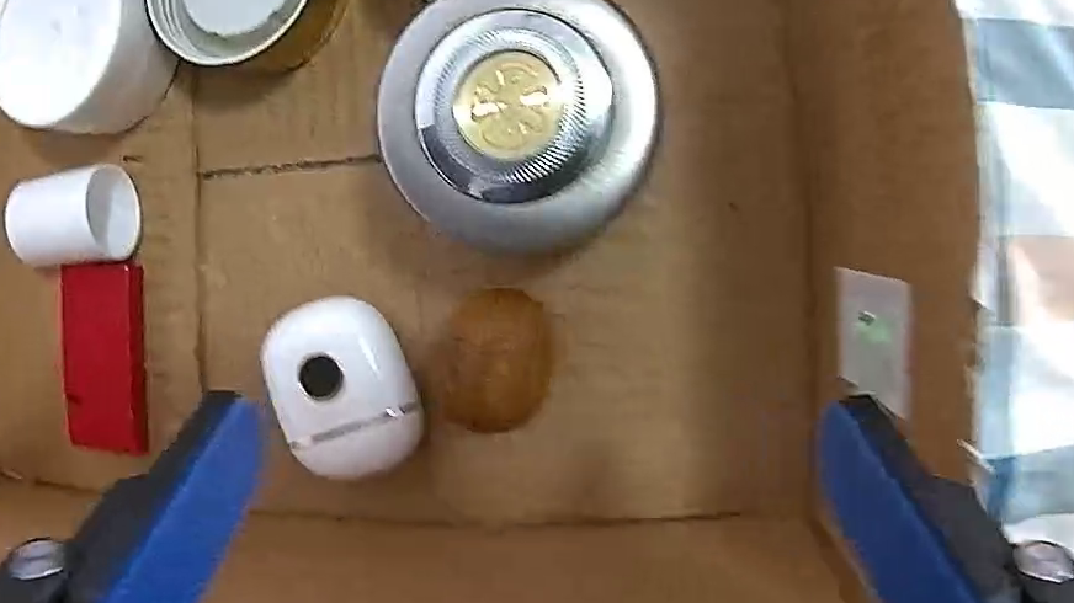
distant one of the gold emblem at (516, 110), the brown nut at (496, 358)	the brown nut
